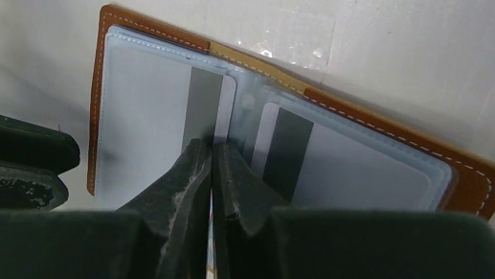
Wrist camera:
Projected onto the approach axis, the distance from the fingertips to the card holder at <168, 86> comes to 0.02 meters.
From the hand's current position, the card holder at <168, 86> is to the left.
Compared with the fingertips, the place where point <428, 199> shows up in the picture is lower.
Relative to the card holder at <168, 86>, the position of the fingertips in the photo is lower.
